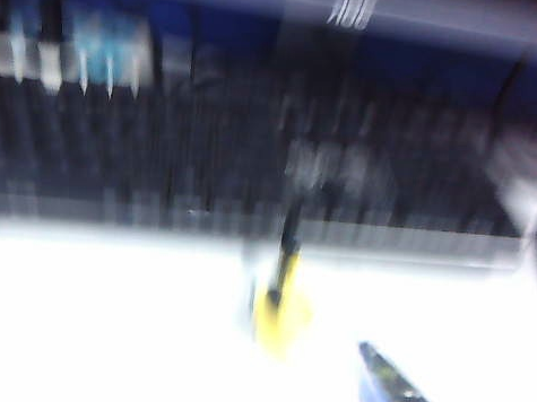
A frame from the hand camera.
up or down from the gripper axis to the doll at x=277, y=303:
down
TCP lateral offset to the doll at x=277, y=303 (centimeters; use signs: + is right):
+4.5
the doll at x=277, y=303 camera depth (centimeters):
26.0
